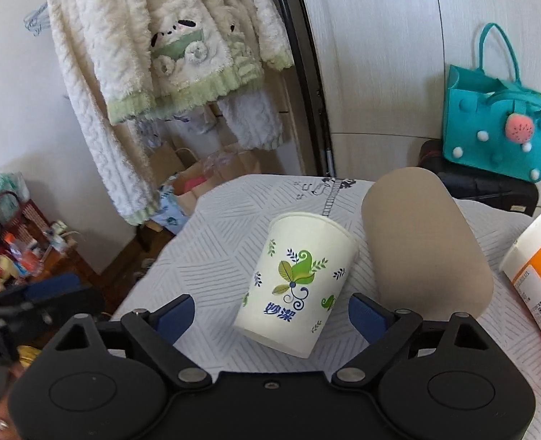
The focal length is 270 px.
Tell me the distance between the camera and the tan cup at [426, 245]. Report lengths in cm. Answer in JSON.
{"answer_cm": 13.3}
Depth of the white patterned tablecloth at [210, 259] from the viewer (cm)? Answer in JSON.
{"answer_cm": 25.4}
How far is the white patterned tablecloth at [210, 259] located from point [416, 301] (cm)? Answer in JSON.
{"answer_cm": 18.9}
In this image, which is closer: point [304, 218] or point [416, 301]? Answer in JSON.
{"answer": "point [416, 301]"}
